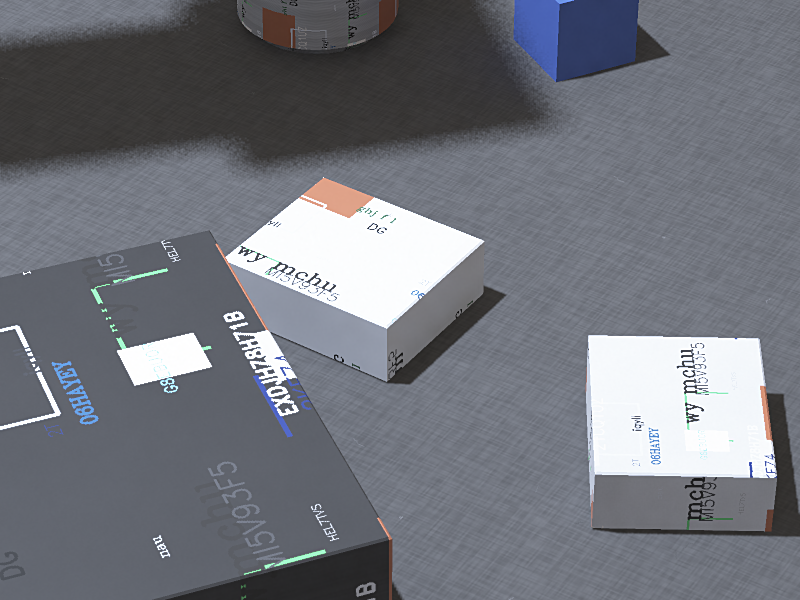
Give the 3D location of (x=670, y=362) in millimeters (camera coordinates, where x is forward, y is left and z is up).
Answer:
(1109, -108, -25)

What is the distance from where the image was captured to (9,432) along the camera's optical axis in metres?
1.020

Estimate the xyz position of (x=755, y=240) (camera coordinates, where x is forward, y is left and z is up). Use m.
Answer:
(1.224, -0.157, 0.026)

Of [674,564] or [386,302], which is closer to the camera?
[674,564]

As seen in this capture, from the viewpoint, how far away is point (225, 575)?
960mm

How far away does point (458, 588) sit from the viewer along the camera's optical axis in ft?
3.431

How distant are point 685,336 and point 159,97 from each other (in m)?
0.297

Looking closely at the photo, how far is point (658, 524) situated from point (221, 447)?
0.580ft

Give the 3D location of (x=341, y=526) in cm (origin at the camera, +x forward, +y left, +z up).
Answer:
(98.0, 2.1, -8.0)

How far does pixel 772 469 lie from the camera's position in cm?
105.7

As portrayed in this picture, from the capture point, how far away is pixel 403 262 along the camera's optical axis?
45.71 inches

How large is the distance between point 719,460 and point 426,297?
15.3 cm

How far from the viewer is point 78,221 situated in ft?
4.049

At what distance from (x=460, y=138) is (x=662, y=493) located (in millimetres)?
281

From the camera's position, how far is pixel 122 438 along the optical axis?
1.018 metres

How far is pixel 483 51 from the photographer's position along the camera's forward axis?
53.08 inches

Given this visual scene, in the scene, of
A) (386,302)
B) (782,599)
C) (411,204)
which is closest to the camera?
(782,599)

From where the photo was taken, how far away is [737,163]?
1.272 meters

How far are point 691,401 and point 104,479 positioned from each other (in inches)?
9.42

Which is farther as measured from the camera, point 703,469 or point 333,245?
point 333,245

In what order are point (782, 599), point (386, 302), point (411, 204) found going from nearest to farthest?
point (782, 599), point (386, 302), point (411, 204)

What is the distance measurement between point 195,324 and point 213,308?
0.040ft
